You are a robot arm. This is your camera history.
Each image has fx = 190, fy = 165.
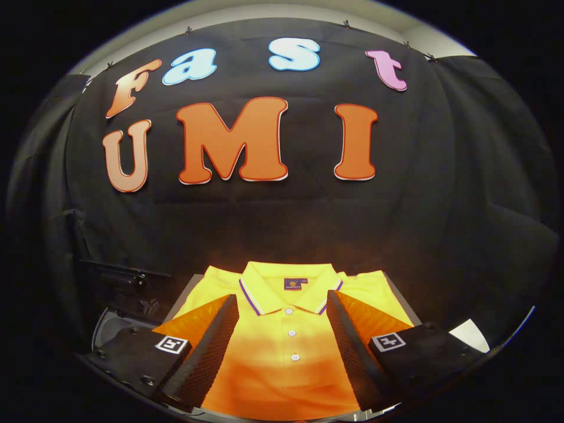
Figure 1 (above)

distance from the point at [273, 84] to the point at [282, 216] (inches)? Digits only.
22.6
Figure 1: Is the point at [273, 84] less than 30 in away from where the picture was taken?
Yes.
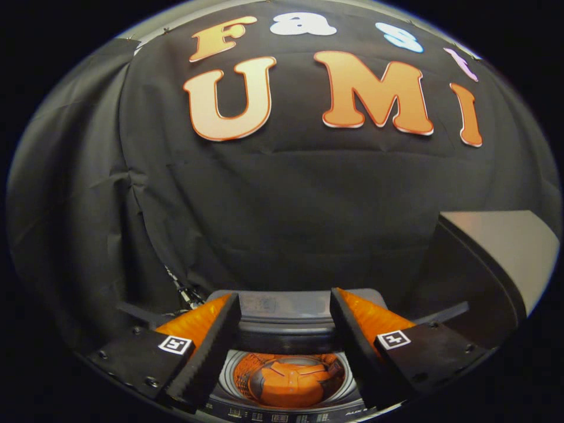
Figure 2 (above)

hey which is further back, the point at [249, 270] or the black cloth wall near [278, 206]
point at [249, 270]
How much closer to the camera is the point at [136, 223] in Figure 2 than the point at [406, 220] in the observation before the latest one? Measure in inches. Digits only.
6.2
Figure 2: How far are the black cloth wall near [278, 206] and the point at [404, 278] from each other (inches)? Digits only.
25.1
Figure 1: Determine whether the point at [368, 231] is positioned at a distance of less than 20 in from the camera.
No.
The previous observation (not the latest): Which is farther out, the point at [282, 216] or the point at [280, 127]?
point at [282, 216]
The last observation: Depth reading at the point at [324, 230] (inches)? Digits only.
23.6
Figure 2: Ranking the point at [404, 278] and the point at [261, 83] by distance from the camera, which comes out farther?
point at [404, 278]
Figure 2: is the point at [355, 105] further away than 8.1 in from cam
Yes.
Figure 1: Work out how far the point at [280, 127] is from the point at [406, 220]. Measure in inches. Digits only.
27.2
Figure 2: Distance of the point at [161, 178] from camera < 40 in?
Yes.
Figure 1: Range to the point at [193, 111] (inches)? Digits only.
21.3
